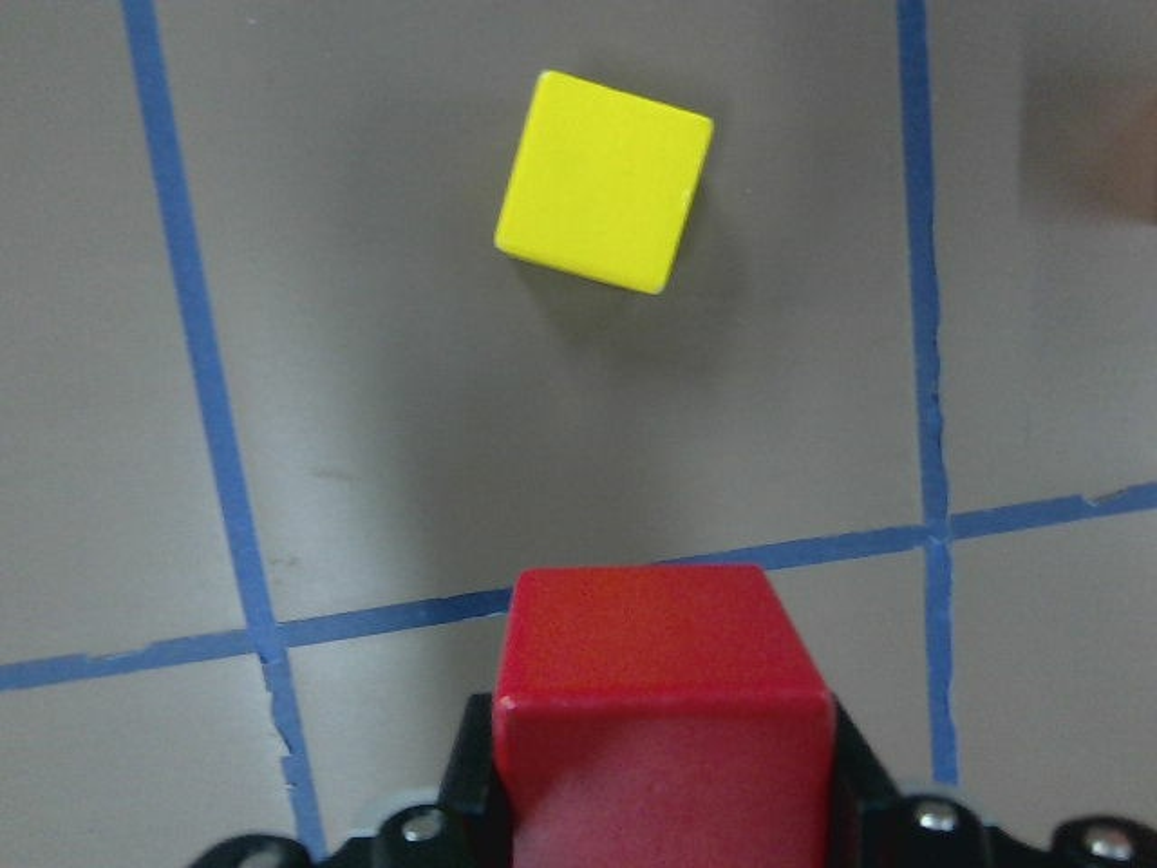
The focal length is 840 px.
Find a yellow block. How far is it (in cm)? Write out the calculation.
Pixel: (608, 163)
Endpoints: (576, 274), (628, 95)
Span in pixels = √((628 − 576)² + (274 − 95)²) = 186 px
Physical span ≈ 5.0 cm
Depth = focal length × physical span / span in pixels = 840 × 5.0 / 186 = 22.6 cm
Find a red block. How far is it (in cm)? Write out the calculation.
Pixel: (664, 706)
Endpoints: (494, 717), (834, 717)
Span in pixels = 834 − 494 = 340 px
Physical span ≈ 4.8 cm
Depth = focal length × physical span / span in pixels = 840 × 4.8 / 340 = 11.9 cm
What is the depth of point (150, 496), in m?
0.287
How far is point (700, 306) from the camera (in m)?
0.285
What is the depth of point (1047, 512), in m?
0.305
